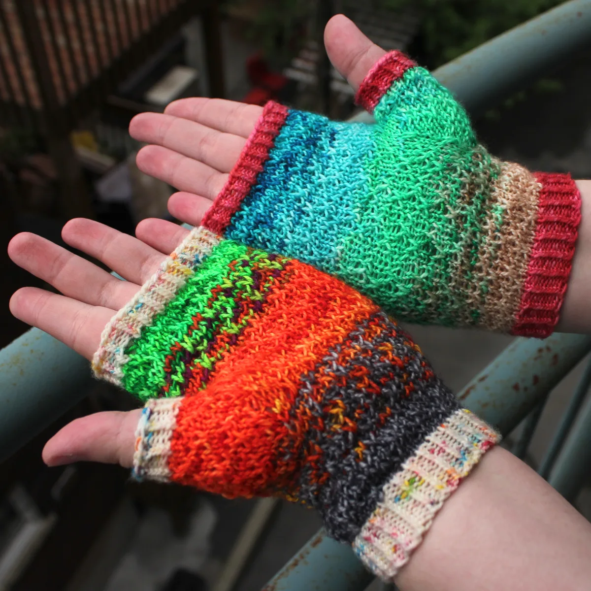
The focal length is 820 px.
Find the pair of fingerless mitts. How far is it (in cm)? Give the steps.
Location: (324, 342)
Edge pixels: (203, 487), (473, 133)
Apparent size = sqrt((473 - 203)**2 + (487 - 133)**2) = 445 px
True size ~ 20.3 cm
Distance from the camera = focal length * true size / apparent size = 820 * 20.3 / 445 = 37.4 cm
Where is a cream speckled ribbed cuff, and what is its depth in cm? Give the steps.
Location: (421, 491)
Edge pixels: (367, 566), (476, 417)
Apparent size = sqrt((476 - 367)**2 + (566 - 417)**2) = 185 px
True size ~ 7.5 cm
Distance from the camera = focal length * true size / apparent size = 820 * 7.5 / 185 = 33.2 cm
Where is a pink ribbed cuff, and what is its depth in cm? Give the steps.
Location: (549, 255)
Edge pixels: (535, 336), (566, 174)
Apparent size = sqrt((566 - 535)**2 + (336 - 174)**2) = 165 px
True size ~ 7.9 cm
Distance from the camera = focal length * true size / apparent size = 820 * 7.9 / 165 = 39.3 cm
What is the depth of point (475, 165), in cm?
39.6
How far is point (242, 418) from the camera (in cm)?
33.0
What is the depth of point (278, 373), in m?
0.344
